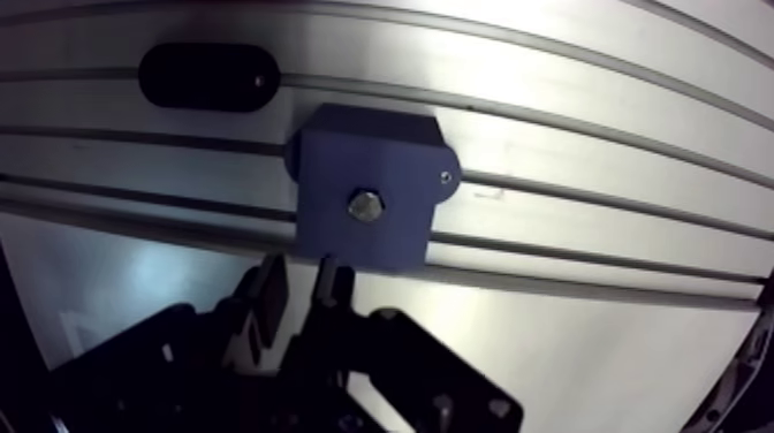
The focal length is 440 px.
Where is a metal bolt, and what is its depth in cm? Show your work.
Location: (366, 205)
Edges: (348, 206), (384, 206)
Size in the image = 384 - 348 = 36 px
Actual size: about 1.9 cm
Distance from the camera = focal length * actual size / size in the image = 440 * 1.9 / 36 = 23.2 cm
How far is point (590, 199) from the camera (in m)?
0.305
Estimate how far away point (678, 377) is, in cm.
37.2
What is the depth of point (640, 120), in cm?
26.9
